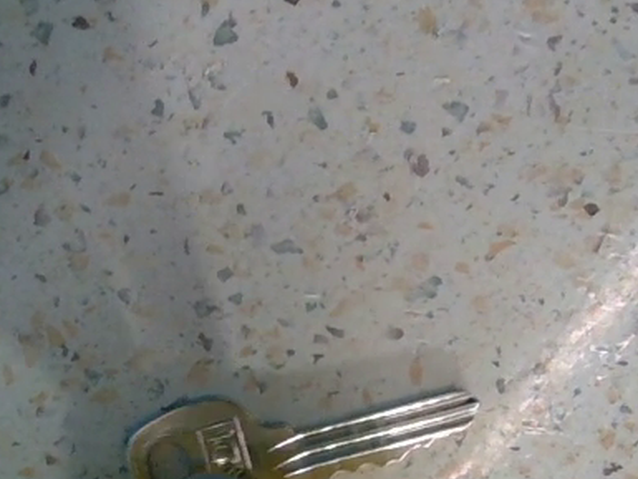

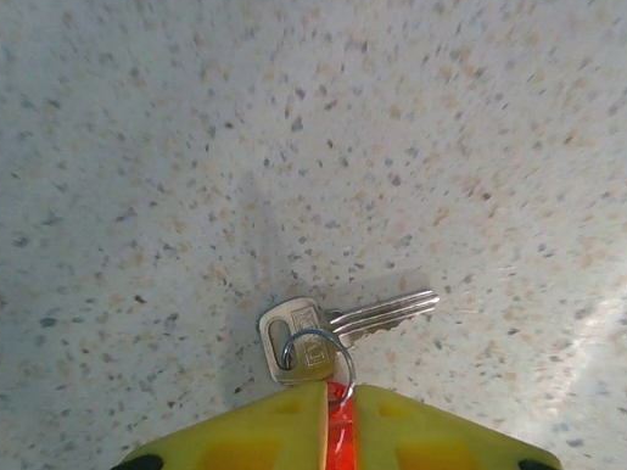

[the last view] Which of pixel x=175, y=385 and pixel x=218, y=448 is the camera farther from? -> The farther one is pixel x=175, y=385.
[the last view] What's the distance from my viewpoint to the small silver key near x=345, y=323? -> 13.9 cm from the camera.
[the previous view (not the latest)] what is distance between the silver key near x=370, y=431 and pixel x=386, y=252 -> Best guess: 2.7 cm.
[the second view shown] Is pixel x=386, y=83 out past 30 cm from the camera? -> no
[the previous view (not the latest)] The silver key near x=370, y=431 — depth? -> Its depth is about 9.7 cm.
